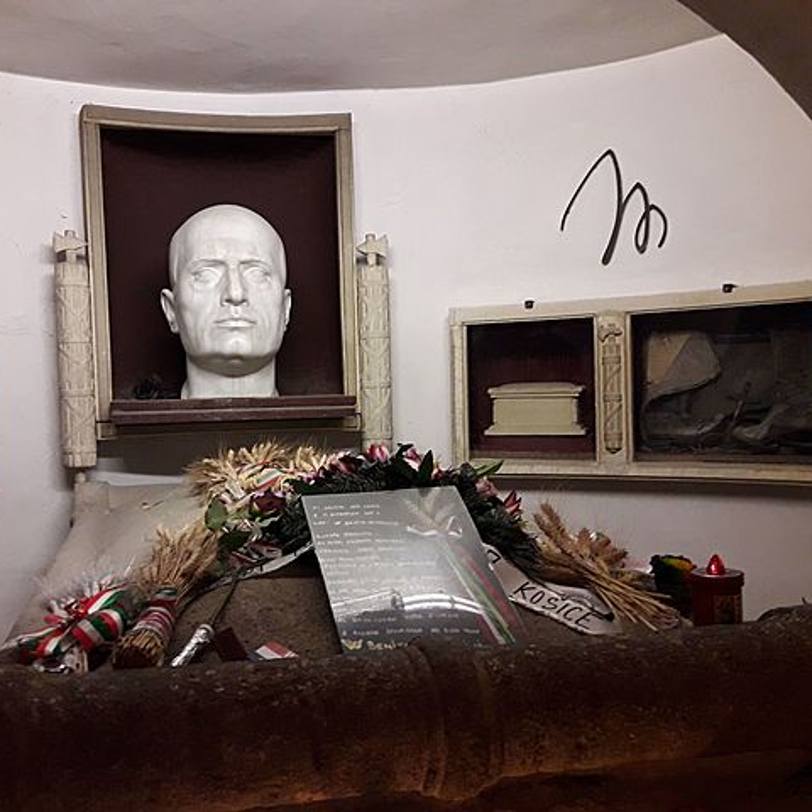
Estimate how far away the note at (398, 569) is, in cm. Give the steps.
Edges: (304, 497), (518, 638)
Real size ≈ 30.6 cm
Apparent size = √((518 − 304)² + (638 − 497)²) = 256 px
Focal length ≈ 880 px
Depth = focal length × real size ÷ apparent size = 880 × 30.6 ÷ 256 = 105.2 cm
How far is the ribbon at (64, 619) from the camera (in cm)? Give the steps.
Edges: (10, 645), (132, 594)
Real size ≈ 16.5 cm
Apparent size = √((132 − 10)² + (645 − 594)²) = 132 px
Depth = focal length × real size ÷ apparent size = 880 × 16.5 ÷ 132 = 110.0 cm
